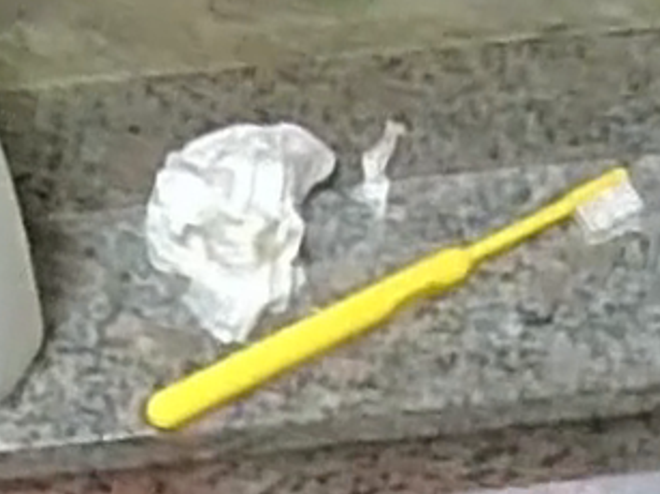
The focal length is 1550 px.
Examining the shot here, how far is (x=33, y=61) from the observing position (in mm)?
468

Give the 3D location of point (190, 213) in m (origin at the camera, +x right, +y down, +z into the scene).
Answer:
(-0.044, -0.010, 0.487)

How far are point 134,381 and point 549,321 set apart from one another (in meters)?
0.133

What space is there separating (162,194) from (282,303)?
52 millimetres

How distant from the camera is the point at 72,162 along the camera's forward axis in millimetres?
507

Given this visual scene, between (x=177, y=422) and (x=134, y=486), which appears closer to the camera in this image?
(x=177, y=422)

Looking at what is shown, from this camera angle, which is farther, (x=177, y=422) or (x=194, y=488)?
(x=194, y=488)

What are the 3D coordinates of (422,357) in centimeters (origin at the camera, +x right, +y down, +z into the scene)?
(2.9, 3.5, 48.8)

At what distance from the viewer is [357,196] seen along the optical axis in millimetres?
523

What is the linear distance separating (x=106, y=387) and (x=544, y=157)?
0.553ft

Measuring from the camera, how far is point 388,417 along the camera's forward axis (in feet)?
1.568

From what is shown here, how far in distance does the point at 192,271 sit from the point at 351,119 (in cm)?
7.1

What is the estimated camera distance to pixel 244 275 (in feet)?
1.593

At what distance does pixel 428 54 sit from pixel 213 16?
0.069 m

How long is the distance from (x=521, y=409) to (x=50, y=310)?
15.3cm

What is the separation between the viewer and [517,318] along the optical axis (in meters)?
0.497

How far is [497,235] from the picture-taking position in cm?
51.2

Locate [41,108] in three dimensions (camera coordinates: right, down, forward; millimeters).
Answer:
(-90, -43, 481)

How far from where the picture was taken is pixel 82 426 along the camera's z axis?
0.469 meters

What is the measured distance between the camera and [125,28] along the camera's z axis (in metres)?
0.463
